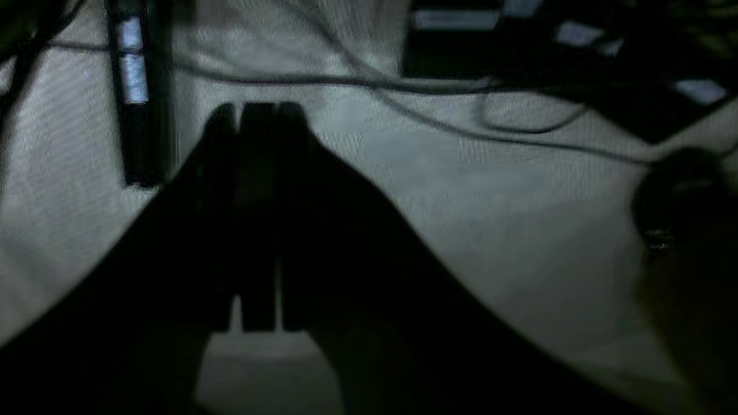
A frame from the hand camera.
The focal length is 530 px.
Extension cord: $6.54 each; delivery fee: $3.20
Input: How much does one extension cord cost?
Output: $6.54
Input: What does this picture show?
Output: It shows a dark, close-up view of a pale surface with black objects and thin cords, partly hidden by a large black shape in front.
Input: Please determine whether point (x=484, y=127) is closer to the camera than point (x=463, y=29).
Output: No.
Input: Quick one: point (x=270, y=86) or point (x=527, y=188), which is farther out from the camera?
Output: Point (x=527, y=188).
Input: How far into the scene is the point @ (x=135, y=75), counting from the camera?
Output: 56.2 cm.
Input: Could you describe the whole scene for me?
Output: A dim, blurry view shows a pale grey surface with several dark objects on it and thin dark cords running across the upper part. A large black shape, probably part of the gripper, fills much of the lower part of the picture. Some of the dark items near the top have pale, label-like patches.
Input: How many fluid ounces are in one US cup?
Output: 8 fluid ounces
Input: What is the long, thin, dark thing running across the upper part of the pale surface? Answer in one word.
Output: Cable
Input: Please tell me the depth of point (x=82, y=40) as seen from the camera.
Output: 59.4 cm.
